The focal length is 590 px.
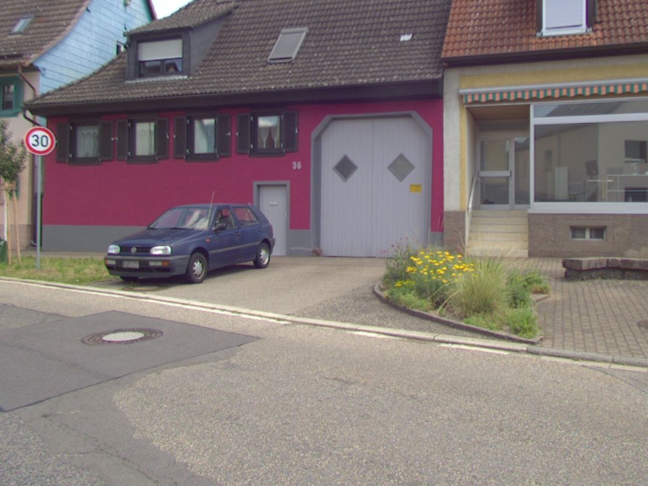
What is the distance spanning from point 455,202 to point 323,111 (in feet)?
14.0

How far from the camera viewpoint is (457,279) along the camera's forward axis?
7.95 metres

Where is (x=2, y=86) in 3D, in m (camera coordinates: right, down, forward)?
(-10.84, -5.14, 20.07)

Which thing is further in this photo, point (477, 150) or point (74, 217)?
point (74, 217)

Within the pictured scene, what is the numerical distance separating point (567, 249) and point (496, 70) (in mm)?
4485

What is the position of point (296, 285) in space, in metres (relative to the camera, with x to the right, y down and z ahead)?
(-0.46, 0.71, 10.37)

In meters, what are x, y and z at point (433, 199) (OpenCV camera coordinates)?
(2.77, -1.07, 14.69)

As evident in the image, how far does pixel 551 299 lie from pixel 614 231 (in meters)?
5.83

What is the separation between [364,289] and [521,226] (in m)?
6.69

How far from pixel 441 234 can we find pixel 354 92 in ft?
13.4

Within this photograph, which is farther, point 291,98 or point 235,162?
point 235,162

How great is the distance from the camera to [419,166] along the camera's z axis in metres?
15.0

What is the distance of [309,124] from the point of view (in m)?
15.8

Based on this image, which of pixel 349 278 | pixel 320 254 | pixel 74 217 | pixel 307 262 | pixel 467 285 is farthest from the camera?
pixel 74 217

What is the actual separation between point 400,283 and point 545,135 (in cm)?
1009

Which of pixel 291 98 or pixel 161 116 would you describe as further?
pixel 161 116

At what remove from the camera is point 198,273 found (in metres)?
10.8

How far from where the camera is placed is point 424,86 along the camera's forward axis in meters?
14.0

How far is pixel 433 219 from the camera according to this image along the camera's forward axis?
579 inches

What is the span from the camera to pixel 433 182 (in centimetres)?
1468

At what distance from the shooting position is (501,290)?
23.6ft

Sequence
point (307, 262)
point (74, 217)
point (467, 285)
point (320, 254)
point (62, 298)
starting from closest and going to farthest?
point (467, 285)
point (62, 298)
point (307, 262)
point (320, 254)
point (74, 217)

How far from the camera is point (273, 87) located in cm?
1540
